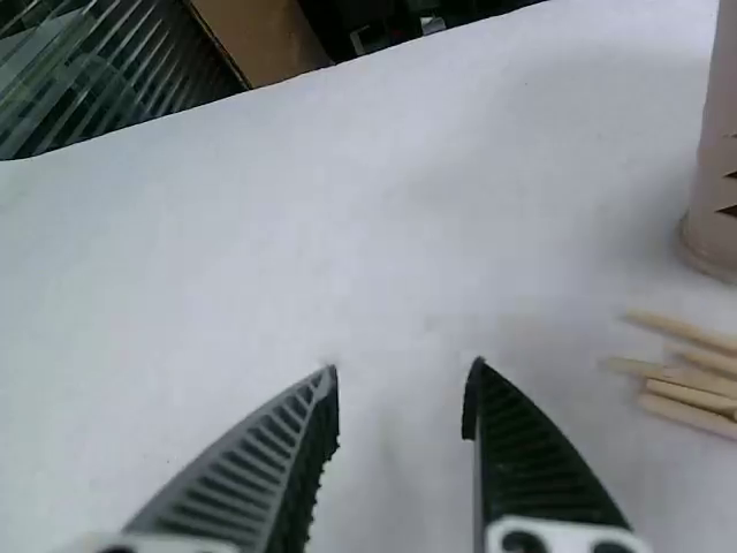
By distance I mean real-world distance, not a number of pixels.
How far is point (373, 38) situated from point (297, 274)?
4.856 feet

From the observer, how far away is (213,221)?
33.0 centimetres

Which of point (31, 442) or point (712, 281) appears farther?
point (31, 442)

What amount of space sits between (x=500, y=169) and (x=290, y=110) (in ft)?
0.59

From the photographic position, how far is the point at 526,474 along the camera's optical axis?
8.8 centimetres

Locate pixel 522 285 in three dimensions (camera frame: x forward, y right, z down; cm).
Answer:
(21.7, 6.5, 0.3)

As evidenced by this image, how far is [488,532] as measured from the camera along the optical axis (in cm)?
7.8

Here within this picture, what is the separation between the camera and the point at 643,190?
0.22m

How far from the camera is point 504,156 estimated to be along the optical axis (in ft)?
0.88

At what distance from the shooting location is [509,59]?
1.032 ft

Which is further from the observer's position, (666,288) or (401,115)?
(401,115)

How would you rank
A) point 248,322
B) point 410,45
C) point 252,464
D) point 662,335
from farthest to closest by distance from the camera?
point 410,45 → point 248,322 → point 662,335 → point 252,464

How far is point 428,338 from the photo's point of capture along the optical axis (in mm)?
219

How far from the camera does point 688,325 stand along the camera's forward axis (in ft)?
0.59

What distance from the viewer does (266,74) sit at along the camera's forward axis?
3.177 ft

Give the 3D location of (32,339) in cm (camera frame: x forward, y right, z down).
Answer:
(33.2, -21.2, 3.9)

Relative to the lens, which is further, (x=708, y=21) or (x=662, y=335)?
(x=708, y=21)

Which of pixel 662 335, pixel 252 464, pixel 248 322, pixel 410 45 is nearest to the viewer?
pixel 252 464

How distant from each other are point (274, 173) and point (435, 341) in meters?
0.18

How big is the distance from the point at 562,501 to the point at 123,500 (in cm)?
21.2

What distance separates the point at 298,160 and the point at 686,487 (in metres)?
0.27

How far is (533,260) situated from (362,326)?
0.08 metres

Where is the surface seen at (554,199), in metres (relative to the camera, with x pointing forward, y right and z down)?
(0.237, 0.085, -0.035)
